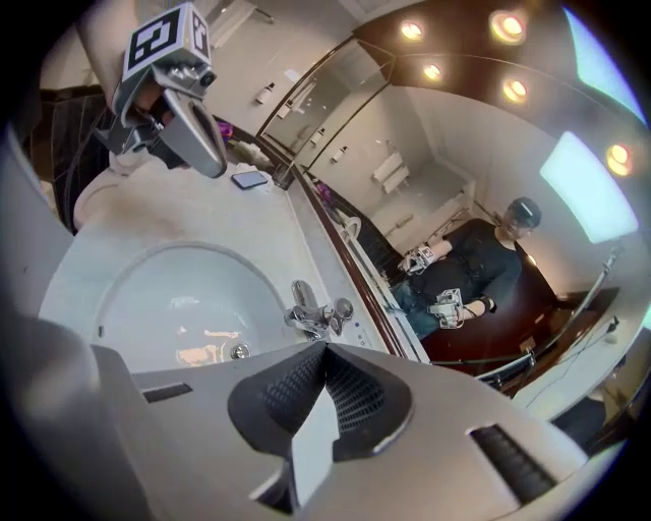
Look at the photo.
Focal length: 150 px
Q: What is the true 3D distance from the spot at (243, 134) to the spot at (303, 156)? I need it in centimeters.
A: 52.9 centimeters.
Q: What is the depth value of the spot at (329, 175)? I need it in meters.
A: 1.363 meters.
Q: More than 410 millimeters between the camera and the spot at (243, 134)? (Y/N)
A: Y.
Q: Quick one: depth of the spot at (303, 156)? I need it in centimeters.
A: 117.2 centimeters.
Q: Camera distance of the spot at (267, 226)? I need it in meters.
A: 0.477 meters.
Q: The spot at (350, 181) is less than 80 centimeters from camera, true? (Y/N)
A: N.
